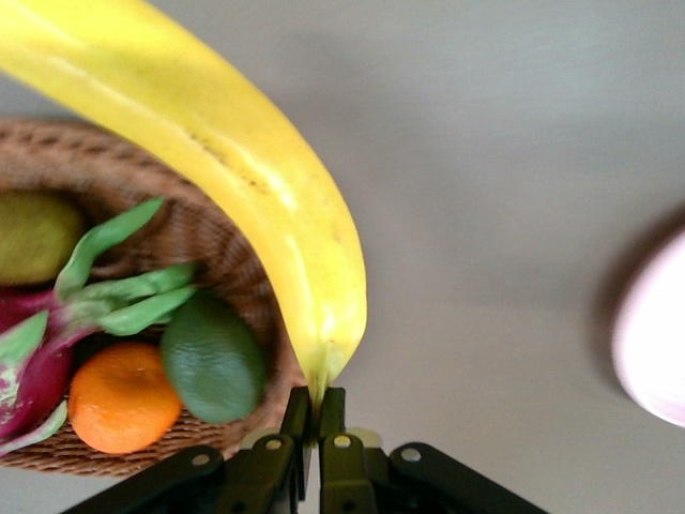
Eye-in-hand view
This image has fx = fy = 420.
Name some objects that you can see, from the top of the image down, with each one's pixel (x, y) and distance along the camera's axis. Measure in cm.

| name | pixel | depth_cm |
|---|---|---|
| brown wicker basket | [106, 175] | 22.7 |
| green avocado | [40, 230] | 23.5 |
| white round object | [649, 335] | 30.8 |
| green avocado | [212, 359] | 24.8 |
| orange tangerine | [122, 399] | 26.2 |

